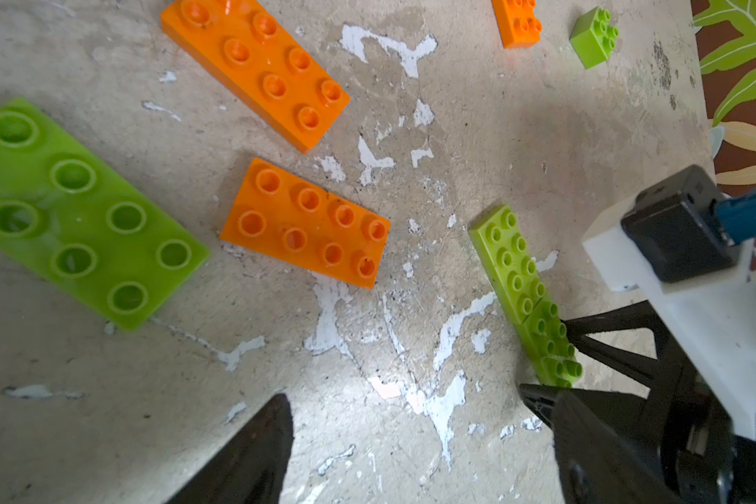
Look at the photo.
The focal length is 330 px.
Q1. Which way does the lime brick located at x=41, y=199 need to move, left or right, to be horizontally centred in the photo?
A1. right

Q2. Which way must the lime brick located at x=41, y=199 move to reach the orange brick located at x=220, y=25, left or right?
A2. right

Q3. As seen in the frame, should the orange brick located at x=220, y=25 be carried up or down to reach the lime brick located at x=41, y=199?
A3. down

